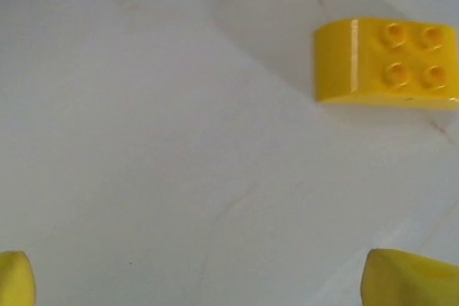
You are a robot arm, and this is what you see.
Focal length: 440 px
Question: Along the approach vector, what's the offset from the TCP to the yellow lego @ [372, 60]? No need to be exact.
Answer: Approx. 9 cm.

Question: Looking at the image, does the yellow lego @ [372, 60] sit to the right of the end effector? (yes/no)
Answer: yes

